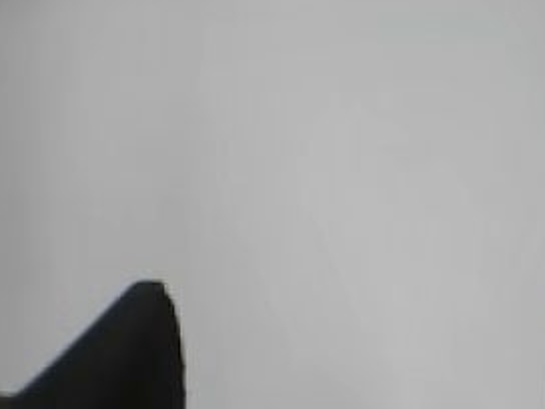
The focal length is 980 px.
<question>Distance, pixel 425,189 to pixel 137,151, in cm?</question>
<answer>Approximately 10.1 centimetres.</answer>
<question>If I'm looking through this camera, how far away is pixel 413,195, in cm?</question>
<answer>Approximately 32.5 centimetres.</answer>
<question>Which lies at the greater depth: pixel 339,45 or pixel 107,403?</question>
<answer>Pixel 339,45.</answer>
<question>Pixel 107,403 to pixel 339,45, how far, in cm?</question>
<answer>Approximately 26.4 centimetres.</answer>
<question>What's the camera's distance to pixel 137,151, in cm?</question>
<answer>Approximately 34.8 centimetres.</answer>
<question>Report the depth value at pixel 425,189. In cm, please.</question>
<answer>Approximately 32.5 centimetres.</answer>
